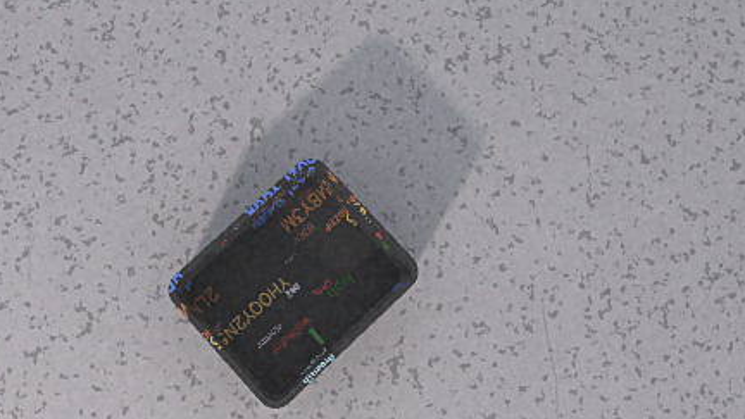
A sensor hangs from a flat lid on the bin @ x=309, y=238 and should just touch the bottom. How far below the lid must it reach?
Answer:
3.1 centimeters
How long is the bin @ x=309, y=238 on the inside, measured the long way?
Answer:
7.3 centimeters
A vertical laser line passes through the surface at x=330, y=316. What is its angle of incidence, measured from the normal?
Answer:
0°
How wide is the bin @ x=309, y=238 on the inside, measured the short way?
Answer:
5.9 centimeters
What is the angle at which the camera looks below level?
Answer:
81°
